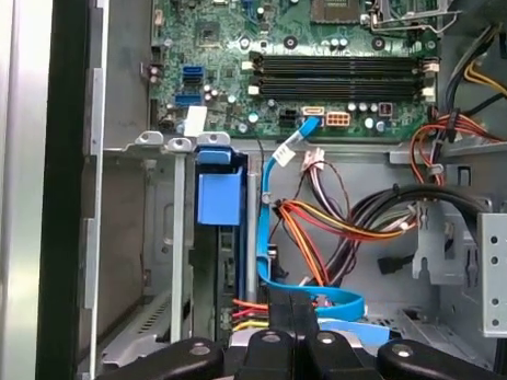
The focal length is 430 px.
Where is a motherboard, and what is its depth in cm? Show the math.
Position in the image: (300, 7)
Opposite edges: (154, 1), (445, 9)
Apparent size = √((445 - 154)² + (9 - 1)²) = 291 px
Physical size ≈ 24.9 cm
Distance from the camera = focal length · physical size / apparent size = 430 · 24.9 / 291 = 36.8 cm
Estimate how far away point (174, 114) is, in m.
0.375
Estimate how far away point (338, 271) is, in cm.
31.1
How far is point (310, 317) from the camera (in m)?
0.132
